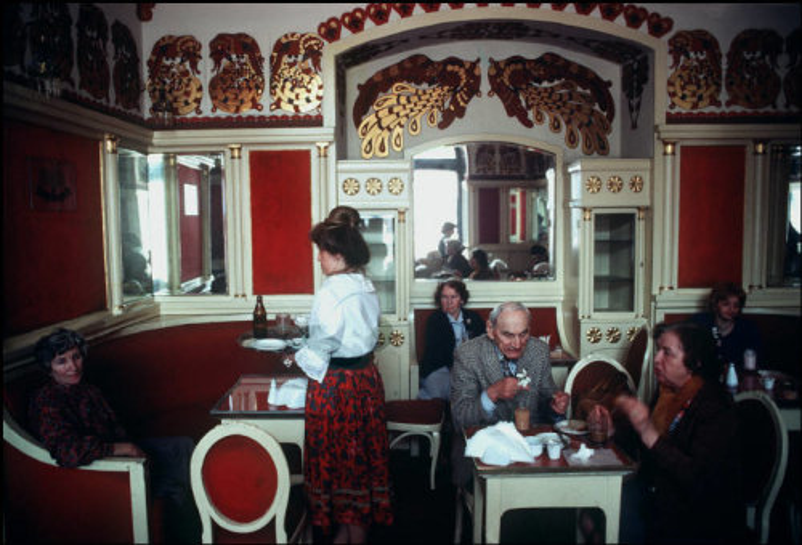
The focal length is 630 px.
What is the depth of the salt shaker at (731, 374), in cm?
228.2
